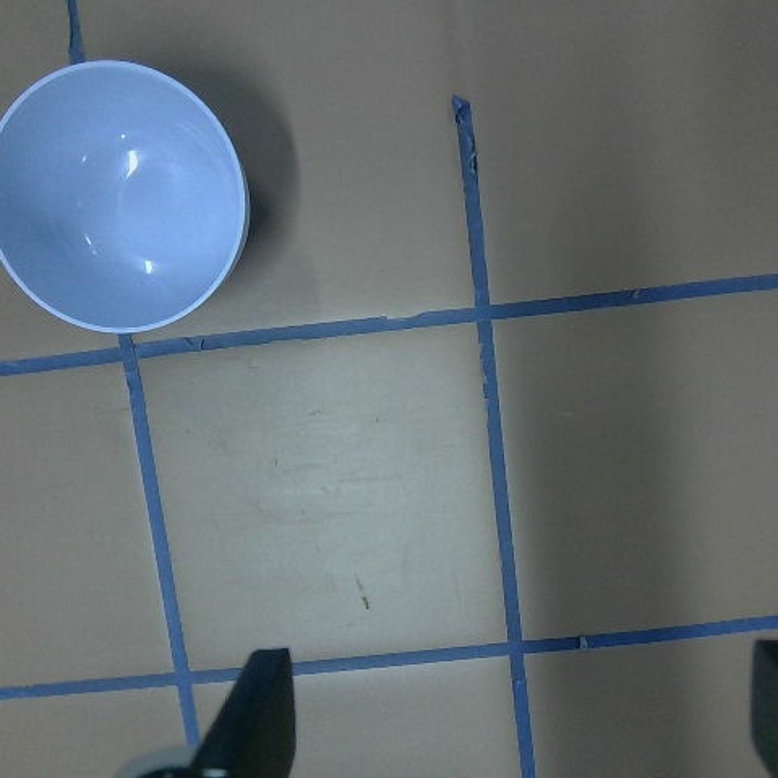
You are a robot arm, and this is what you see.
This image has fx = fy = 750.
Prompt: What left-right and up-down translation of the end effector aligns it with the blue bowl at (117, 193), leaving depth alone? Measure in cm. No need to be exact. Return JSON. Positive means right and up.
Response: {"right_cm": -23, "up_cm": 15}

